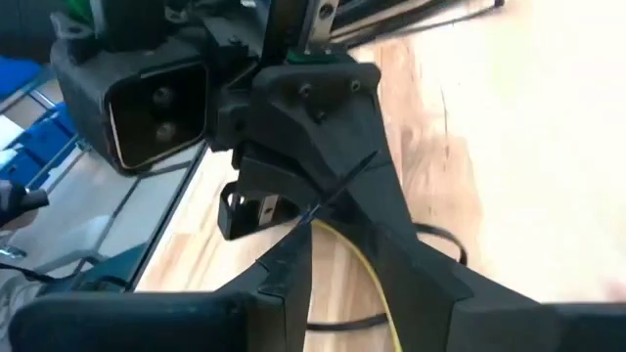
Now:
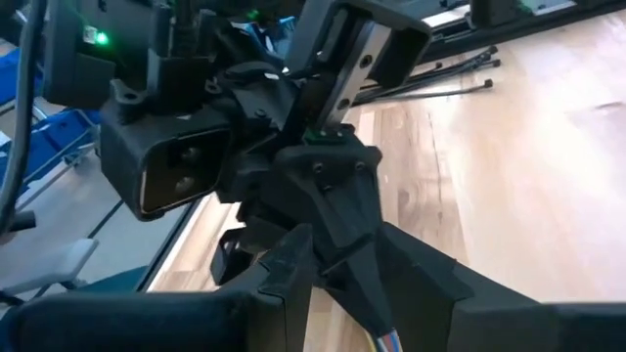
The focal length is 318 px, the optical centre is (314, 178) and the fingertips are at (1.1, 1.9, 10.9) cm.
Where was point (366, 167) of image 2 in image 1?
[363, 88]
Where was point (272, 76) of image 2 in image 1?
[249, 4]
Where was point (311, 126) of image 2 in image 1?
[294, 48]
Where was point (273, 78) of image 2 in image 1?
[250, 6]
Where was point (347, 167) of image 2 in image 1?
[341, 88]
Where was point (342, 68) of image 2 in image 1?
out of view
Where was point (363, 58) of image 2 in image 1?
out of view
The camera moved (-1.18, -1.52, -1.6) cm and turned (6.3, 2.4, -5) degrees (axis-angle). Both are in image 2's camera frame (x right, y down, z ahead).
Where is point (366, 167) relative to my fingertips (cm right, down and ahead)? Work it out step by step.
Match in image 1: (363, 88)
Lens distortion: small
With the camera's turn undone = (363, 88) rotated by (-6.3, -2.4, 5) degrees = (354, 129)
Parallax in y = 129 - 167 = -38 px
Pixels from centre = 129 - 178 = -49 px
Depth = (focal length * move down - pixels from centre * move ahead) / parallax = (318 * (-1.52) - (-49) * (-1.6)) / (-38) = (-483.36 - 78.4) / (-38) = -561.76 / (-38) = 14.8 cm
Right of the camera = (x - centre x) * depth / focal length = (366 - 314) * 14.8 / 318 = 2.4 cm
Down from the camera = (y - centre y) * depth / focal length = (167 - 178) * 14.8 / 318 = -0.5 cm
Offset = (right, down, depth) - fingertips = (2.4, -0.5, 14.8) - (1.1, 1.9, 10.9) = (1.3, -2.4, 3.9) cm
Is that point where the fingertips would close? no
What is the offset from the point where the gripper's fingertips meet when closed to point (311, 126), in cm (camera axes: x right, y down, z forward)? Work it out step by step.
Match in image 1: (294, 48)
Lens distortion: small
With the camera's turn undone = (294, 48) rotated by (-6.3, -2.4, 5) degrees = (291, 85)
Parallax in y = 85 - 126 = -41 px
Pixels from centre = 85 - 178 = -93 px
Depth = (focal length * move down - pixels from centre * move ahead) / parallax = (318 * (-1.52) - (-93) * (-1.6)) / (-41) = (-483.36 - 148.8) / (-41) = -632.16 / (-41) = 15.4 cm
Right of the camera = (x - centre x) * depth / focal length = (311 - 314) * 15.4 / 318 = -0.1 cm
Down from the camera = (y - centre y) * depth / focal length = (126 - 178) * 15.4 / 318 = -2.5 cm
Offset = (right, down, depth) - fingertips = (-0.1, -2.5, 15.4) - (1.1, 1.9, 10.9) = (-1.2, -4.4, 4.5) cm
Is that point where the fingertips would close? no
